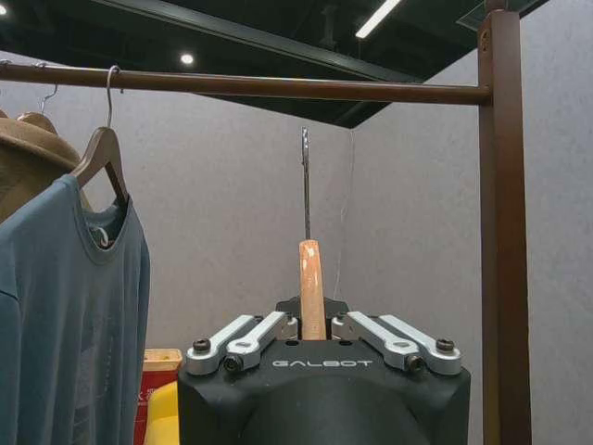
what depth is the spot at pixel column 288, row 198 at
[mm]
~2361 mm
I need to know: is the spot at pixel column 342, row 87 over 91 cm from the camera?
no
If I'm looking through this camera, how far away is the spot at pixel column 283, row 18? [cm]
~361.6 cm
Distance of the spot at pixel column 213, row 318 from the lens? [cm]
~214.0 cm
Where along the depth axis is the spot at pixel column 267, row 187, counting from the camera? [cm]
~231.6 cm
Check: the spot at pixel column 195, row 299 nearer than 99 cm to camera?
no
